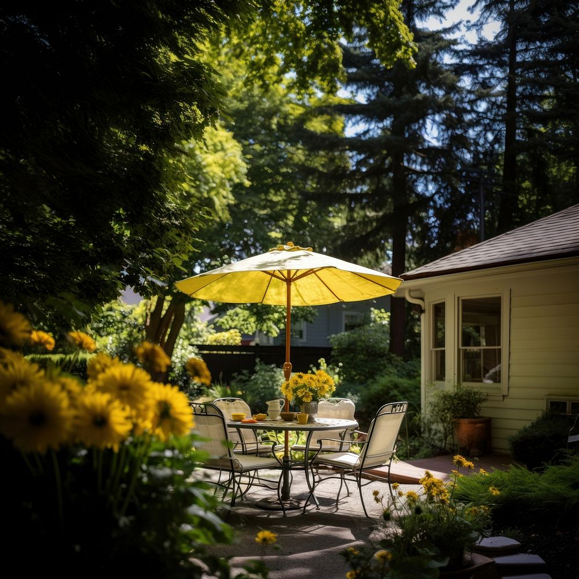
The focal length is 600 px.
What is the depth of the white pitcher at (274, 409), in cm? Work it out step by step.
Endpoints: (274, 399), (274, 420)
Actual size ≈ 22.2 cm
Size in pixels = 420 - 399 = 21 px
Distance = focal length × actual size / size in pixels = 600 × 22.2 / 21 = 634.3 cm
